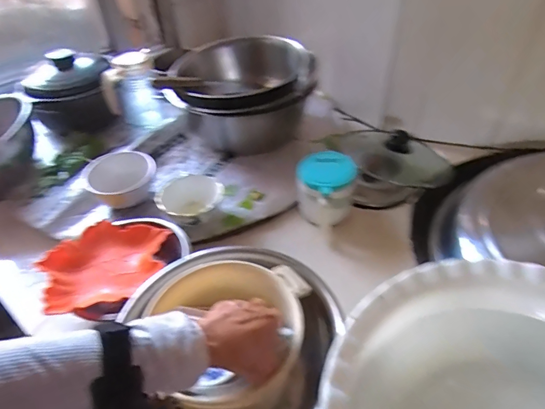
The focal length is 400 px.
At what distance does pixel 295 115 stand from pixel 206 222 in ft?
1.00

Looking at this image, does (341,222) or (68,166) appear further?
(68,166)

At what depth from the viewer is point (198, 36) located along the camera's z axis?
1425 millimetres

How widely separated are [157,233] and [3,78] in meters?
0.95

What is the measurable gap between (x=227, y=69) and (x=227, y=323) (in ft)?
2.40

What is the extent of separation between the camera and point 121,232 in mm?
665

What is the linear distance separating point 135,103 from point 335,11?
0.56 meters

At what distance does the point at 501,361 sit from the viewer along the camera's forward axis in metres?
0.44

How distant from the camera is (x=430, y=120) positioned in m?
0.85

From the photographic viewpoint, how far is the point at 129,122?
3.598ft

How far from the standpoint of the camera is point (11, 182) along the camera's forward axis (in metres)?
0.86

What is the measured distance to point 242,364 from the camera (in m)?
0.37

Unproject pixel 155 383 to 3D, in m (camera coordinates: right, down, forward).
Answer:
(-0.093, 0.143, 0.323)

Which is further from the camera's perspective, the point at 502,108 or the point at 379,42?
the point at 379,42

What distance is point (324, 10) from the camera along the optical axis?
92.0cm

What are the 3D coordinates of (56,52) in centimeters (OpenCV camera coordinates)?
(-56.4, -39.7, 105.9)

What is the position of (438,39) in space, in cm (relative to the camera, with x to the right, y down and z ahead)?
(31.1, -30.8, 75.8)

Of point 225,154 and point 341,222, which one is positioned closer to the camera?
point 341,222

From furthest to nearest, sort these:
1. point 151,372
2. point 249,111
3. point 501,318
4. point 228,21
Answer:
1. point 228,21
2. point 249,111
3. point 501,318
4. point 151,372

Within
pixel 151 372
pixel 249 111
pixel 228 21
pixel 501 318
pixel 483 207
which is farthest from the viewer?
pixel 228 21

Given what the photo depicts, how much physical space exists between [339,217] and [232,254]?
246 millimetres

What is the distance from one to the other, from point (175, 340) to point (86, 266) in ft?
1.15

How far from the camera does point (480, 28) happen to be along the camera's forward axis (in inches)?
28.06
